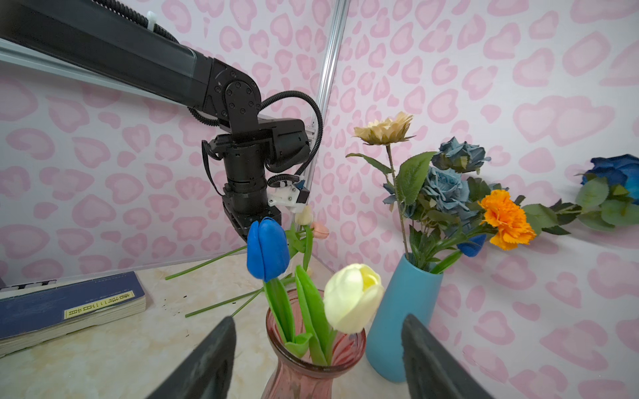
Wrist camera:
If the pink vase at pixel (300,380) were slid straight toward the blue vase at pixel (413,286), would it move right or left across the image? -> right
Asked to hand over the left-hand one of the two as seen in the picture, which would you give, the blue vase at pixel (413,286) or the pink vase at pixel (300,380)? -> the pink vase
Suppose we store range-from-camera for the blue vase at pixel (413,286) and the pink vase at pixel (300,380). Which gets the maximum of the two ranges, the pink vase at pixel (300,380) or the blue vase at pixel (413,286)? -> the blue vase
